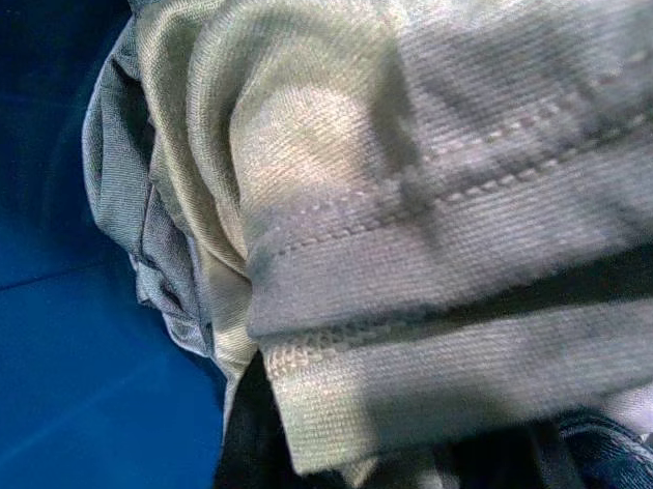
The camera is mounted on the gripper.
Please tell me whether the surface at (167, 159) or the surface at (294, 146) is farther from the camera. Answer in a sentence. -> Ranking the surface at (167, 159) and the surface at (294, 146) by depth, the farther comes out as the surface at (167, 159).
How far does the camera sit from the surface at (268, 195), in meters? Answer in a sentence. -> The surface at (268, 195) sits 0.064 m from the camera.
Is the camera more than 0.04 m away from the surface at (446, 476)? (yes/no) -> yes
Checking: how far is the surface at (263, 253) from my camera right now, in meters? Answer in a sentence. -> The surface at (263, 253) appears at a camera distance of 0.064 m.
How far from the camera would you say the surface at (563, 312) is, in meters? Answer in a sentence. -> Looking through the camera, the surface at (563, 312) is about 0.057 m away.
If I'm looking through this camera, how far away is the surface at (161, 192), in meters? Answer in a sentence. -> The distance between the lens and the surface at (161, 192) is 0.109 m.
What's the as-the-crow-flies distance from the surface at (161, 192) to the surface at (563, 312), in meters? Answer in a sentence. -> The real-world distance between the surface at (161, 192) and the surface at (563, 312) is approximately 0.095 m.
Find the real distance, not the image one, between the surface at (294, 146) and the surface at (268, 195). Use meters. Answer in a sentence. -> The surface at (294, 146) and the surface at (268, 195) sit about 0.008 m from each other.
